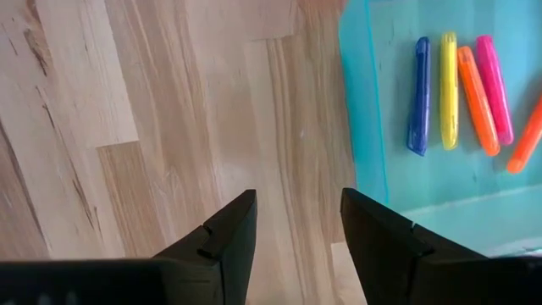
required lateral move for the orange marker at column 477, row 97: right
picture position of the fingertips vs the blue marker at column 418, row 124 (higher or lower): lower
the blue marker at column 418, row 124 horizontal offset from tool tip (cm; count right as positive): 9.7
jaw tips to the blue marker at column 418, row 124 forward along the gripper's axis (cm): 10.7
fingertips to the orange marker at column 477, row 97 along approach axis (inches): 4.4
